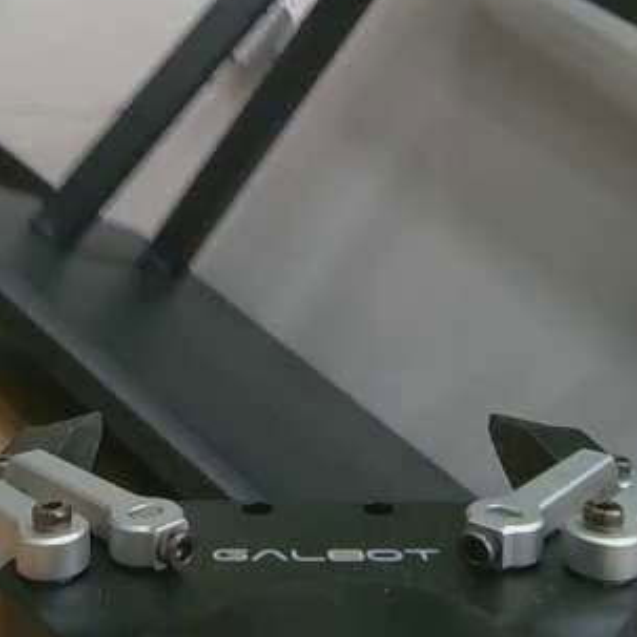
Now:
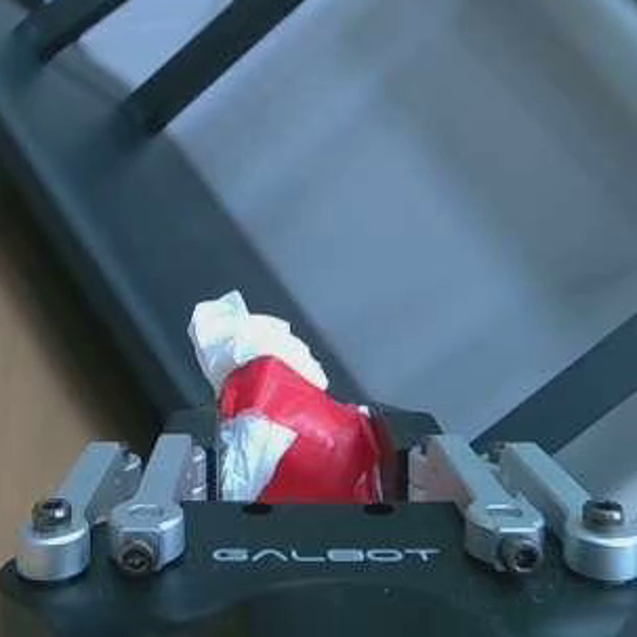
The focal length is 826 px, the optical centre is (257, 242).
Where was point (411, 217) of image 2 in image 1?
[468, 298]
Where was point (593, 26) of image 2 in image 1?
[600, 59]
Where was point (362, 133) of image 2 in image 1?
[392, 222]
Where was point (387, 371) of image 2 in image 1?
[490, 465]
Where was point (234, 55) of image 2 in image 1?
[245, 179]
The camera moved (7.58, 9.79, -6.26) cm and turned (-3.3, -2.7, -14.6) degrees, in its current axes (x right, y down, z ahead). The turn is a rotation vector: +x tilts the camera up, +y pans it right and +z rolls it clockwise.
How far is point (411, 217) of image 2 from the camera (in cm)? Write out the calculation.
In image 1: (468, 298)
Lens distortion: small
Without the rotation = (468, 298) rotated by (3.3, 2.7, 14.6) degrees = (493, 308)
Parallax in y = 308 - 217 = 91 px
Pixels from centre = 308 - 242 = 66 px
Depth = (focal length * move down - pixels from centre * move ahead) / parallax = (826 * 9.79 - 66 * (-6.26)) / 91 = (8086.54 - (-413.16)) / 91 = 8499.7 / 91 = 93.4 cm
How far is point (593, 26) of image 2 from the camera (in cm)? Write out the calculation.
In image 1: (600, 59)
Lens distortion: small
Without the rotation = (600, 59) rotated by (3.3, 2.7, 14.6) degrees = (693, 105)
Parallax in x = 693 - 593 = 100 px
Pixels from centre = 693 - 257 = 436 px
Depth = (focal length * move right - pixels from centre * move ahead) / parallax = (826 * 7.58 - 436 * (-6.26)) / 100 = (6261.08 - (-2729.36)) / 100 = 8990.44 / 100 = 89.9 cm
